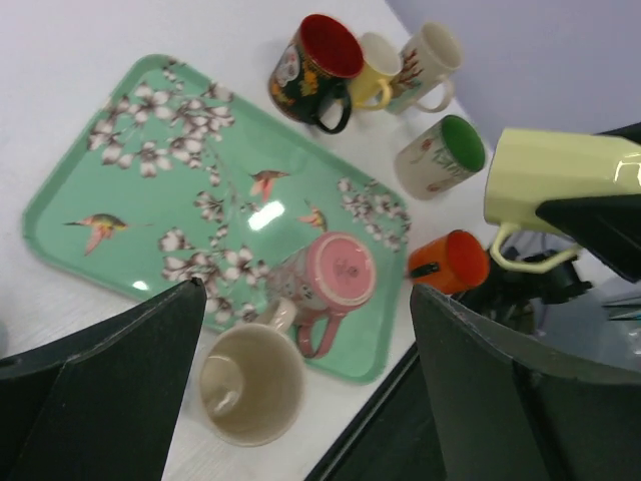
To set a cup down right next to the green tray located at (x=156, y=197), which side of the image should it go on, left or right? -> Left
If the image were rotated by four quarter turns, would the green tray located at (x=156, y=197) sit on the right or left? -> Left
